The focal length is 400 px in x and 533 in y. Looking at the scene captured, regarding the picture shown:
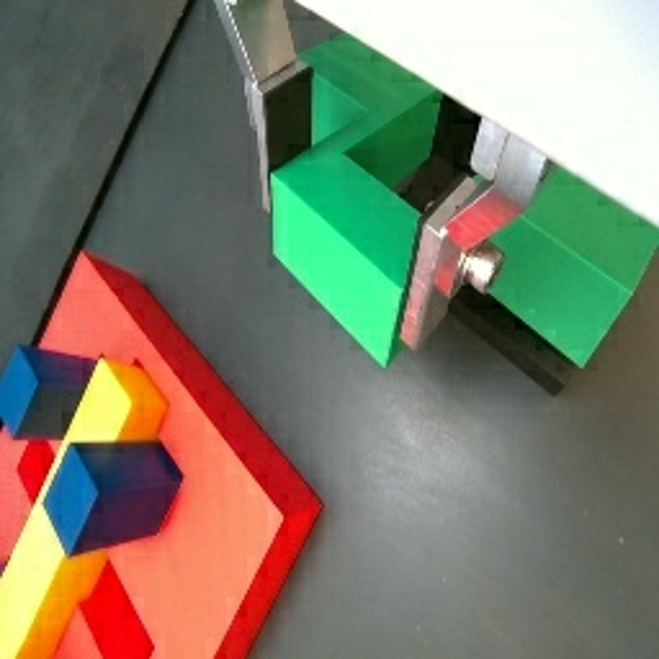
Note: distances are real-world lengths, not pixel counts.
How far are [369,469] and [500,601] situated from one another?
87 mm

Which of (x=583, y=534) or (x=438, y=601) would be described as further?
(x=438, y=601)

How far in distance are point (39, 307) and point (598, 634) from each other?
477mm

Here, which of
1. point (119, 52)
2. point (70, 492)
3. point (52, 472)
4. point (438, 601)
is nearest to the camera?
point (70, 492)

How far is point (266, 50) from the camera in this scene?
141 mm

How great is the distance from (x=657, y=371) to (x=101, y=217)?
17.35 inches

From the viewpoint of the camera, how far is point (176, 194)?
0.35 meters

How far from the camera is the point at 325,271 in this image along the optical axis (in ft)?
0.51

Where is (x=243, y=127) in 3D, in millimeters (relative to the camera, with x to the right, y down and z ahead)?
(-65, -127, 332)

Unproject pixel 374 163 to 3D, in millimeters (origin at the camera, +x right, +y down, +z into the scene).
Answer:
(25, -59, 188)

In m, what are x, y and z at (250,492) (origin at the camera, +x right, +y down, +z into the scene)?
(-0.039, 0.066, 0.220)

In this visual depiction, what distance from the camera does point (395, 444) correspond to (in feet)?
0.80

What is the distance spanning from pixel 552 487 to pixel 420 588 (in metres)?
0.08

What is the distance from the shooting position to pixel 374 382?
256 millimetres

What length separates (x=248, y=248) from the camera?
0.31 metres

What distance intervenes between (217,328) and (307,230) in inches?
6.99

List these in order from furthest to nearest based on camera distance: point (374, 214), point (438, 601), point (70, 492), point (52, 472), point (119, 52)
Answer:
point (119, 52), point (52, 472), point (438, 601), point (70, 492), point (374, 214)

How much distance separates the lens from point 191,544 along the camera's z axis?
0.23 meters

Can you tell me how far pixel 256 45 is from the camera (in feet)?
0.45

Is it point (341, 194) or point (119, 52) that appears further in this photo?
point (119, 52)

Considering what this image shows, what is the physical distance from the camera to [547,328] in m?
0.16

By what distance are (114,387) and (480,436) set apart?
0.21 m

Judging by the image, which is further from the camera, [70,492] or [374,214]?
[70,492]
